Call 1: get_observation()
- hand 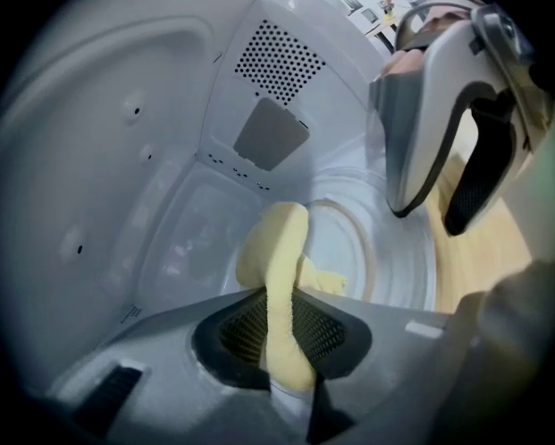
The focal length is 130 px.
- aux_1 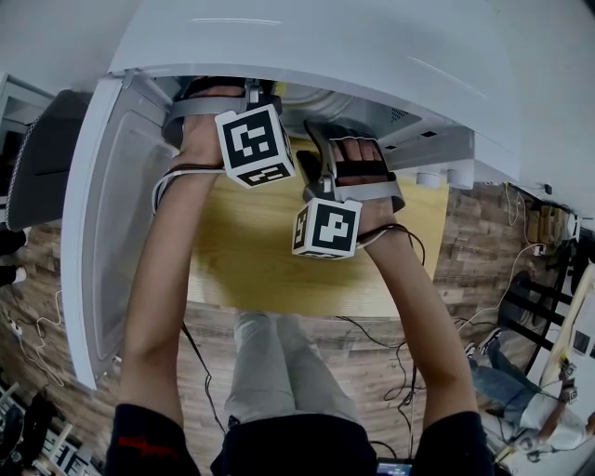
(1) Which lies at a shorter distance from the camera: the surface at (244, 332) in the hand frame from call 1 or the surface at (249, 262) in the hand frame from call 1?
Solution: The surface at (244, 332) in the hand frame from call 1.
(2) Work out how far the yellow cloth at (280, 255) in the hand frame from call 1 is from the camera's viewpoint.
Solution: 11.6cm.
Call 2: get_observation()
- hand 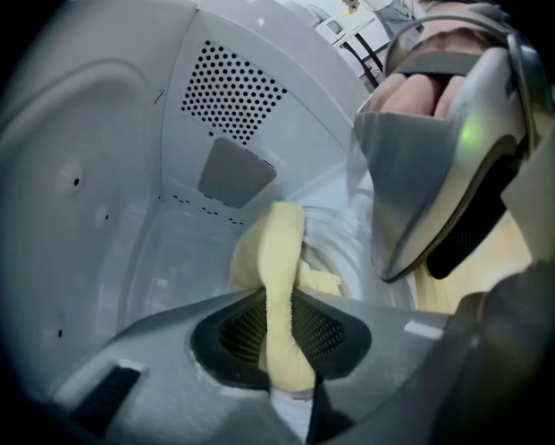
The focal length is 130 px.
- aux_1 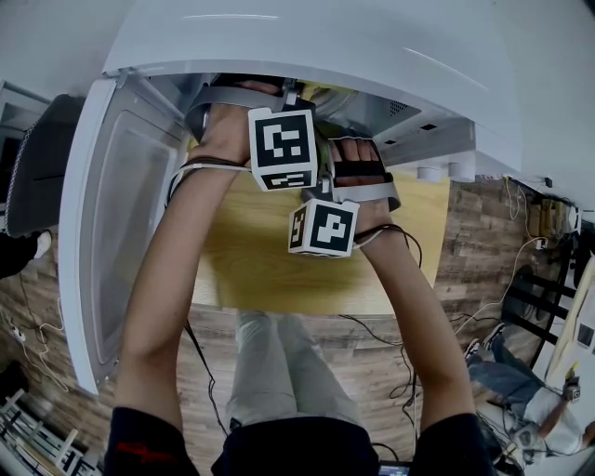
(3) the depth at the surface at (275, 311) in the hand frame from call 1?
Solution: 10.1cm.
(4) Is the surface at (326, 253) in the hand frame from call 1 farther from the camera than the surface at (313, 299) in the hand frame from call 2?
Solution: Yes.
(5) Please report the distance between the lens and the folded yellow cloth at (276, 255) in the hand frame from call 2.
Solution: 11.6cm.
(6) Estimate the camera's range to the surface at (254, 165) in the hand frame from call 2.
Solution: 12.8cm.
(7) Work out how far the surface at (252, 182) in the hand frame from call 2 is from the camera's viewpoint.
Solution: 15.0cm.
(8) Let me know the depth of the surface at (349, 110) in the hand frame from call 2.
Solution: 7.2cm.
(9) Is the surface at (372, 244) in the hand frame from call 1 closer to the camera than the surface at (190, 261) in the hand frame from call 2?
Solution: Yes.
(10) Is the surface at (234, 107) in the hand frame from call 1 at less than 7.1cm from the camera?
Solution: No.
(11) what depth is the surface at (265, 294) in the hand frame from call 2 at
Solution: 10.3cm.
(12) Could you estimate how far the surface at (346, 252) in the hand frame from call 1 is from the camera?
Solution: 11.5cm.
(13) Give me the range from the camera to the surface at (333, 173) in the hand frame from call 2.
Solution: 12.6cm.
